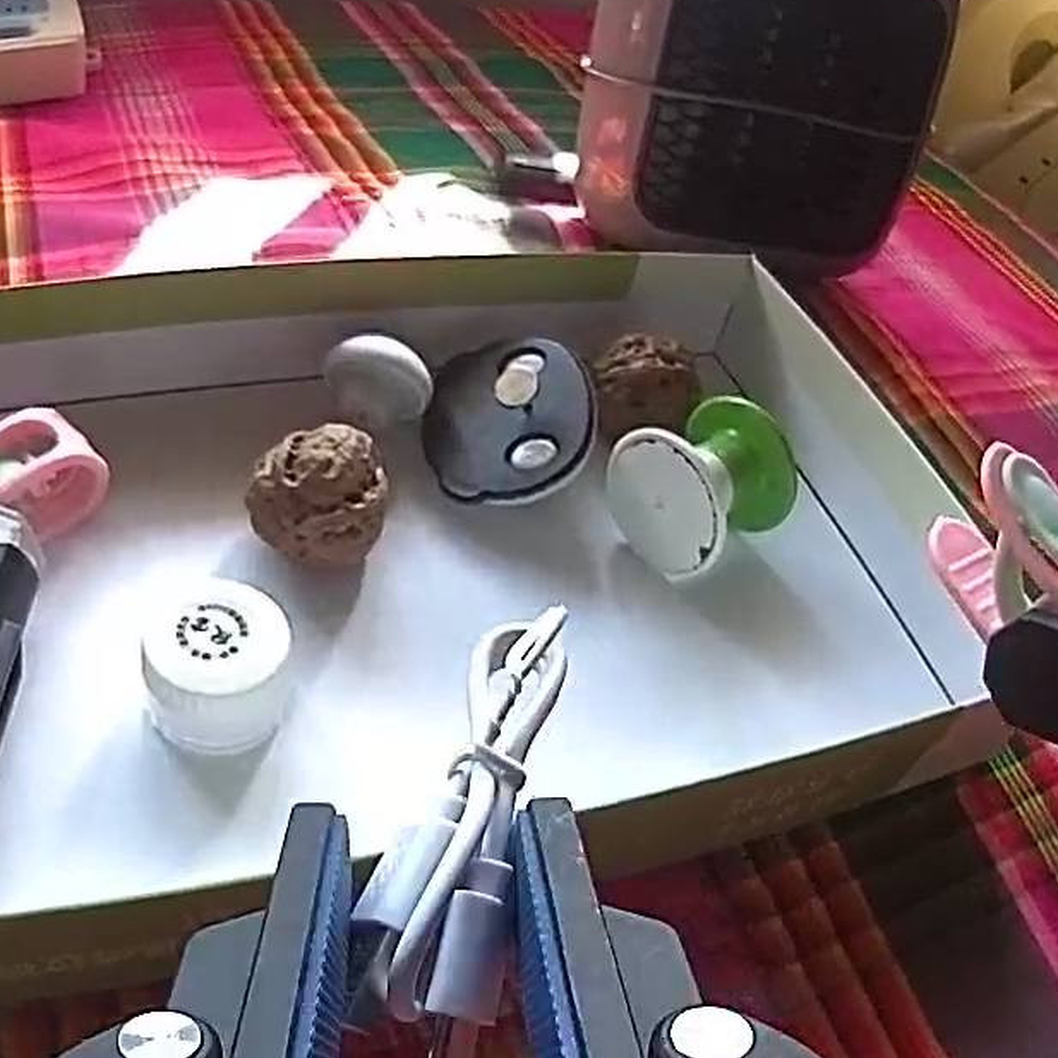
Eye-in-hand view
**Question:** Holding the camera still, in which sideways direction must the white cap @ (211, 647) be moved to be centred in the image?
**Answer:** right

**Question:** With an aperture of 2 inches, is the gripper too narrow for the white cap @ (211, 647)? Write 1 for yes and 0 for no.
**Answer:** 0

